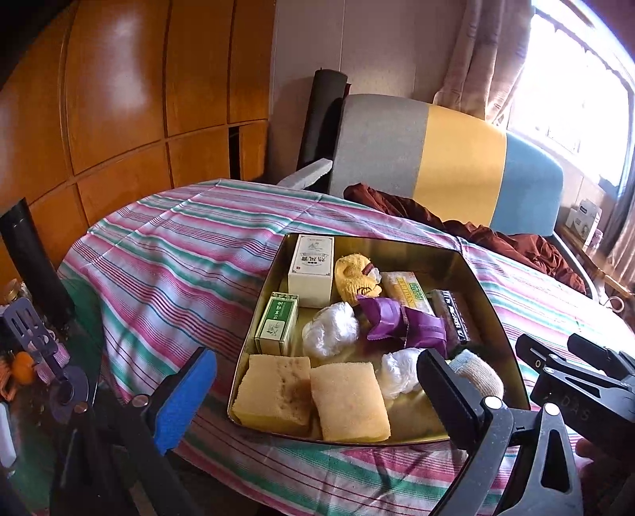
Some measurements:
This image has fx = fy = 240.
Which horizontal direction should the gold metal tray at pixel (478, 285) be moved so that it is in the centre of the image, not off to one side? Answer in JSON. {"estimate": "left"}
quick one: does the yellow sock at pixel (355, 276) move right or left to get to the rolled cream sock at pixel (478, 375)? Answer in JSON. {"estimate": "right"}
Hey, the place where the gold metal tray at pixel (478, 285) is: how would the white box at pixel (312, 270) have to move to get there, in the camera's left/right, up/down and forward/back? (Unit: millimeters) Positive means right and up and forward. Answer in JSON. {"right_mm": 227, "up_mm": -20, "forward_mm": -4}
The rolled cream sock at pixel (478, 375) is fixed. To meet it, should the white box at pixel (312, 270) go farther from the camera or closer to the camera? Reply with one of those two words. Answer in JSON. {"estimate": "closer"}
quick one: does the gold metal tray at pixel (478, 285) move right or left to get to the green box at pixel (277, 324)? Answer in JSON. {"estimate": "left"}
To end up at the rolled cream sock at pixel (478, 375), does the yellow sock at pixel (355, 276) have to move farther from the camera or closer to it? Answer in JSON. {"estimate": "closer"}
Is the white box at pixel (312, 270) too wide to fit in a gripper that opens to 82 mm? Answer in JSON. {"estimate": false}
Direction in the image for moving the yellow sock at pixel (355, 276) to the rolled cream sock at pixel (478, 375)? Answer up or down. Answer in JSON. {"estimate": "down"}
